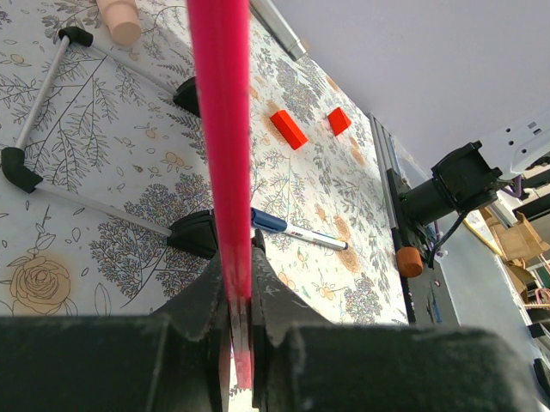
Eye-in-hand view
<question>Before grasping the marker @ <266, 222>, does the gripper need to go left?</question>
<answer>no</answer>
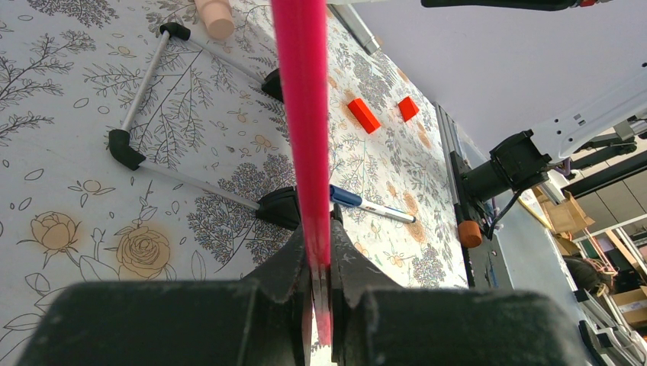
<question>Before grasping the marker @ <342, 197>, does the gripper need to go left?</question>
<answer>no</answer>
